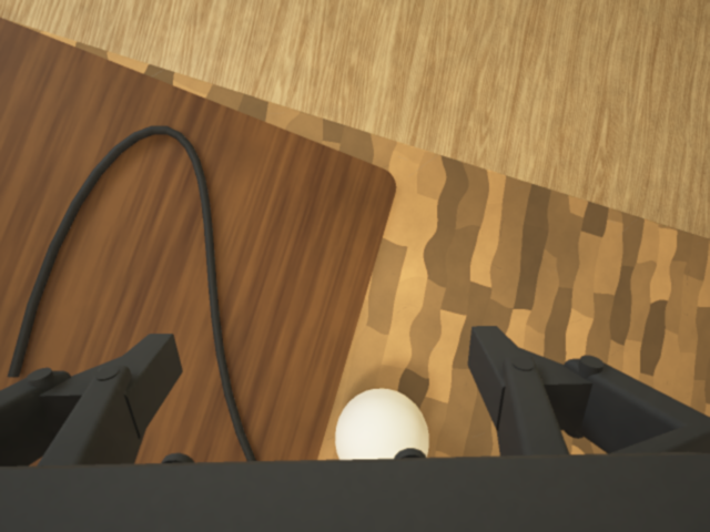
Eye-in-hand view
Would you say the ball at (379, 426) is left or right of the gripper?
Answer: right
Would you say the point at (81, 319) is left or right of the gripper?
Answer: left
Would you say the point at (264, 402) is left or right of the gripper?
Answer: left
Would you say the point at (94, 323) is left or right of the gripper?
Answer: left
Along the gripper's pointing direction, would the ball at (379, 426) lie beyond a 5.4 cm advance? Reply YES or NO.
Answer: YES
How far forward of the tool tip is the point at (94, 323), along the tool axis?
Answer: ~14.0 cm
